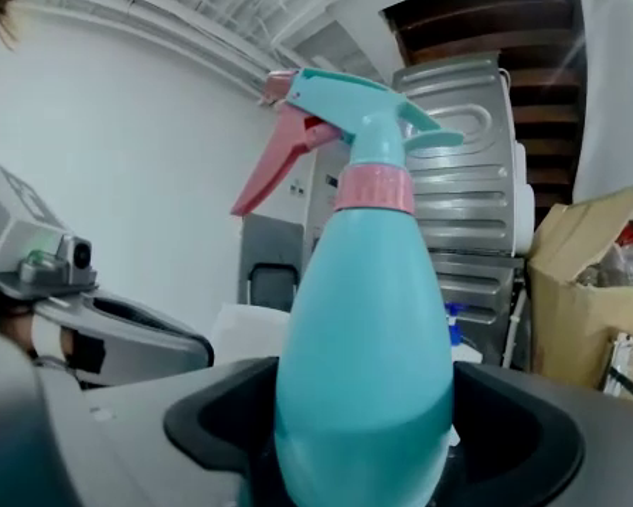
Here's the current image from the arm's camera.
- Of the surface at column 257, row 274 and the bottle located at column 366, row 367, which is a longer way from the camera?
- It's the surface at column 257, row 274.
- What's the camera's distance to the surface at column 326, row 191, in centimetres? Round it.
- I'd say 260 cm.
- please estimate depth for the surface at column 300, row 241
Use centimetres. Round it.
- 213 cm, roughly.
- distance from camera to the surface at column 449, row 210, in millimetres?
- Somewhere near 597 mm.
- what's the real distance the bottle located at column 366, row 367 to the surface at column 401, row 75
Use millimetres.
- 1138 mm
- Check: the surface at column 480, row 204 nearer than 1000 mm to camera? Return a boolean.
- true
